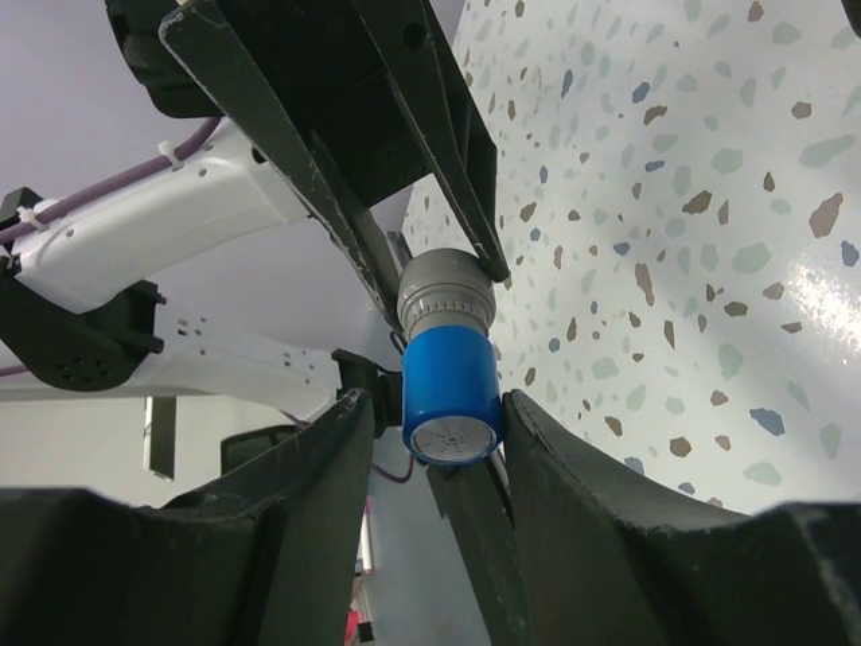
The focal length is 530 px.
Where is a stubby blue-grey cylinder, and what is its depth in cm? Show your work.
Pixel: (447, 306)
Edges: (404, 359), (492, 354)
Span in the image = sqrt((492 - 404)^2 + (359 - 354)^2) = 88 px
True span ≈ 2.5 cm
Depth = focal length * true span / span in the image = 530 * 2.5 / 88 = 15.1 cm
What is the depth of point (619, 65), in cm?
37.1
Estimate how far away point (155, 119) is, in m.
0.60
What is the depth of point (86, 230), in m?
0.32
